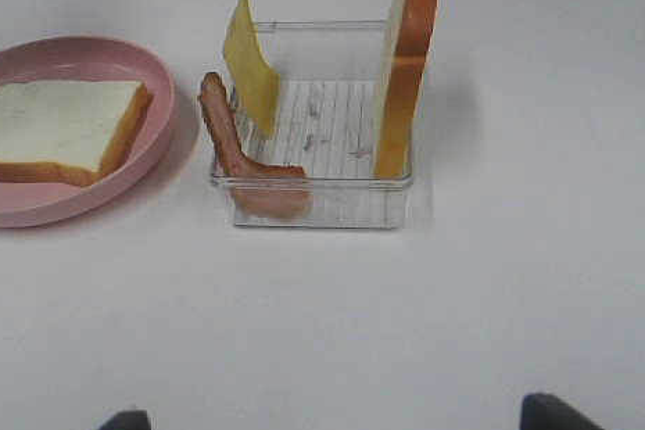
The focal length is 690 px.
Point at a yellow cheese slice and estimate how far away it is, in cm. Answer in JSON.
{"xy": [255, 79], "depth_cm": 53.1}
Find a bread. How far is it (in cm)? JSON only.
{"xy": [39, 129], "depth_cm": 52.1}
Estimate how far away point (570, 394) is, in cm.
38.5
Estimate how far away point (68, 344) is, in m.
0.427
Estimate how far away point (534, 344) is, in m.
0.408
